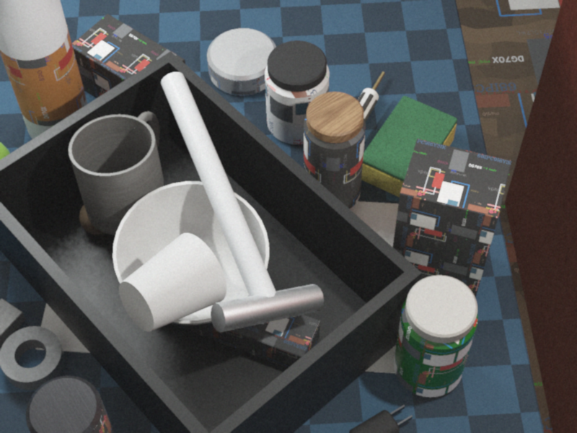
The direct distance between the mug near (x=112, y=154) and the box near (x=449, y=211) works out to 0.373 m.
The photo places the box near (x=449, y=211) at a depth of 0.958 m.
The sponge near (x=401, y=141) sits 1.160 m from the camera.
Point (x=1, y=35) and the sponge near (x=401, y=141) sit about 0.445 m from each other.
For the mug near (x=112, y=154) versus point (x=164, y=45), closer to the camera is the mug near (x=112, y=154).
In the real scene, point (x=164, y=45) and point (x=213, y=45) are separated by 0.082 m, point to point.
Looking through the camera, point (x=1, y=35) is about 1.061 m away.
